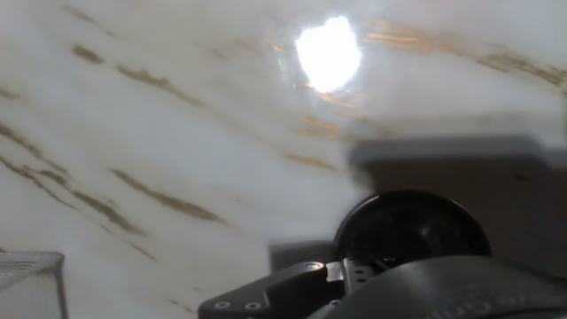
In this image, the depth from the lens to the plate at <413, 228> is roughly 202 millimetres.
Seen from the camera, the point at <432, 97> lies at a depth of 203 millimetres.
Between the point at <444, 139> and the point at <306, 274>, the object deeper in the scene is the point at <444, 139>.
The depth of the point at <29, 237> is 249 millimetres.
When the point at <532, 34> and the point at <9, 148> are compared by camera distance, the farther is the point at <9, 148>.
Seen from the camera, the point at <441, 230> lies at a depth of 200 millimetres.
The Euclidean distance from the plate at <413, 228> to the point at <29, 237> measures 228 millimetres.
